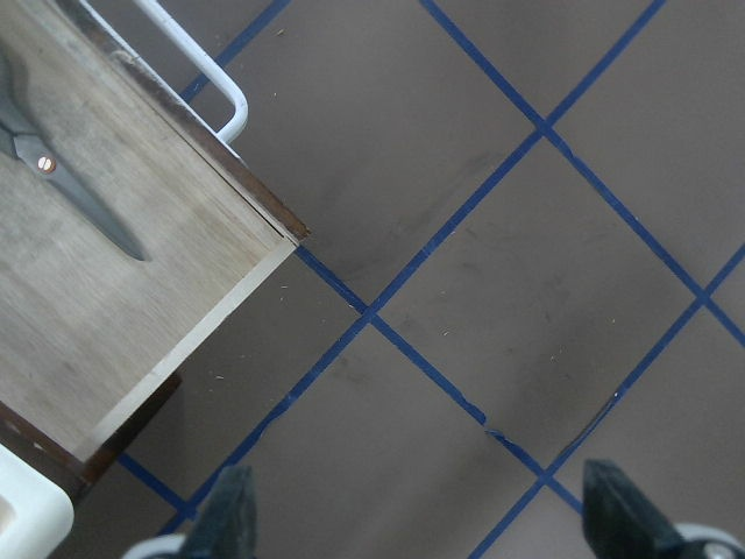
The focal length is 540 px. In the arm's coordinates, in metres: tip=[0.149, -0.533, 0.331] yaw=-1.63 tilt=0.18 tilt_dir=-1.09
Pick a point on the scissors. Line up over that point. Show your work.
Scissors: pixel (21, 142)
Where the gripper would land: (335, 341)
Offset right in the picture ≈ -0.200 m
Offset up in the picture ≈ 0.147 m
Picture right, in the arm's axes = (cos(yaw), sin(yaw)) = (cos(-1.63), sin(-1.63)) = (-0.059, -0.998)
Picture up, in the arm's axes = (-sin(yaw), cos(yaw)) = (0.998, -0.059)
Move = offset right * picture right + offset up * picture up = -0.200 * (-0.059, -0.998) + 0.147 * (0.998, -0.059) = (0.159, 0.191) m
New position = tip + move = (0.149, -0.533) + (0.159, 0.191) = (0.308, -0.342) m
Length of the move = sqrt(0.159^2 + 0.191^2) = 0.249 m
Lined up to begin with (within 0.02 m)? 0.249 >= 0.02, so no
